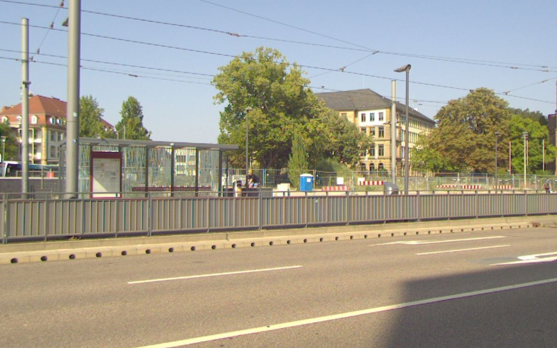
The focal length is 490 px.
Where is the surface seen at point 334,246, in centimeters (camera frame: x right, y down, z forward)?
(124, 154, 1091)

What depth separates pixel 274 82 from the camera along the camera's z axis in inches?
2784

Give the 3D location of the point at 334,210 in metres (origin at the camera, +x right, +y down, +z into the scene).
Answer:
(1.55, 0.98, 13.67)

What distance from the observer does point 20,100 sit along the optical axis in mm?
18735

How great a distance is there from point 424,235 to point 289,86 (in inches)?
2351

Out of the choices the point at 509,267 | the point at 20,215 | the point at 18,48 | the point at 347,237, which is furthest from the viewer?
the point at 18,48

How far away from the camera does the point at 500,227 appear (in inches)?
621

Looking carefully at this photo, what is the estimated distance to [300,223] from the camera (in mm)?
13394

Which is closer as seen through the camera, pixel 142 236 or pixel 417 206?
pixel 142 236

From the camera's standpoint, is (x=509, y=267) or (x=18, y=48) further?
(x=18, y=48)

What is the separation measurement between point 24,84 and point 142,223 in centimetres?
1155

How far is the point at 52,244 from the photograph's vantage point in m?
9.56

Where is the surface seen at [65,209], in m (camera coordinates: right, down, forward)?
(-4.35, 0.70, 9.83)

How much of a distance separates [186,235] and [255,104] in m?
63.4

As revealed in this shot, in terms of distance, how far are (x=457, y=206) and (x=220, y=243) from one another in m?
9.10

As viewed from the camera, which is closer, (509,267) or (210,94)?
(509,267)

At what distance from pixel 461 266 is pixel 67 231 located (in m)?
7.52

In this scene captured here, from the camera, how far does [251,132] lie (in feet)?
232

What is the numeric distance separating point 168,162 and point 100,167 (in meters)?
3.11

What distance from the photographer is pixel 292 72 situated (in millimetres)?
73369

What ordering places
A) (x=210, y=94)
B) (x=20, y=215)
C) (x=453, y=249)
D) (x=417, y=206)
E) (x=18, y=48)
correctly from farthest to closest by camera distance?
(x=210, y=94) > (x=18, y=48) > (x=417, y=206) > (x=453, y=249) > (x=20, y=215)

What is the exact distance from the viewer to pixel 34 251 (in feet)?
29.6

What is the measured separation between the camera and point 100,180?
20.3 metres
